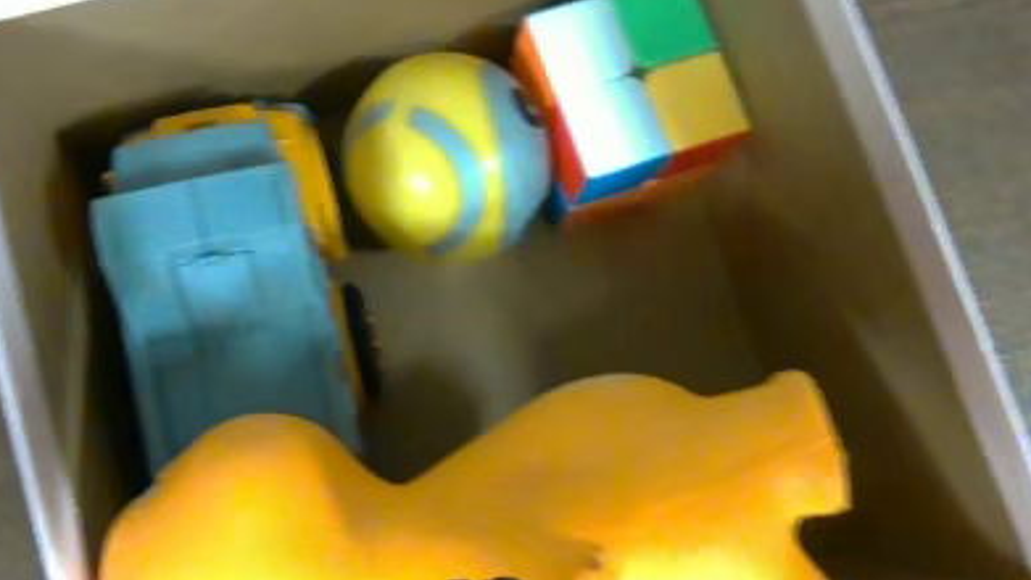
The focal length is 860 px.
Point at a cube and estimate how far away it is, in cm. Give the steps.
Pixel: (620, 67)
Endpoints: (546, 116), (721, 57)
Size in the image = sqrt((721 - 546)^2 + (116 - 57)^2) = 185 px
Actual size: about 5.1 cm
Depth = focal length * actual size / size in the image = 860 * 5.1 / 185 = 23.7 cm
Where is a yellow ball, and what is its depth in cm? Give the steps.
Pixel: (449, 170)
Endpoints: (448, 54), (448, 257)
Size in the image = 257 - 54 = 203 px
Actual size: about 5.4 cm
Depth = focal length * actual size / size in the image = 860 * 5.4 / 203 = 22.9 cm
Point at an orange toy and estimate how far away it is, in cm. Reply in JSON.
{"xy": [631, 499], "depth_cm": 14.4}
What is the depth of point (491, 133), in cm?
22.0
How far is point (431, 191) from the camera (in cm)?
21.9
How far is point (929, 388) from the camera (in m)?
0.190
